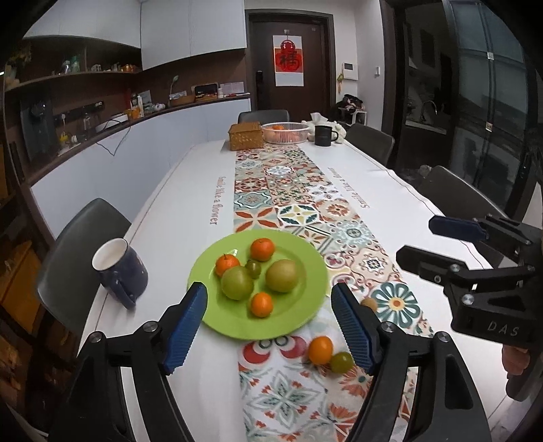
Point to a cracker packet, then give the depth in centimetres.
Not in this picture

Give a pixel on a black mug, and its distance along the optical axis in centimetres.
324,135, 90 cm

Check whether the camera can see a dark blue mug. (yes/no)
Yes

Planning a pinch grasp: is the pear at 282,275 narrower than the 9 cm finger gap? (yes/no)
Yes

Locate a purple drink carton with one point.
Not found

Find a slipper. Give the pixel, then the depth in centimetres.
Not in this picture

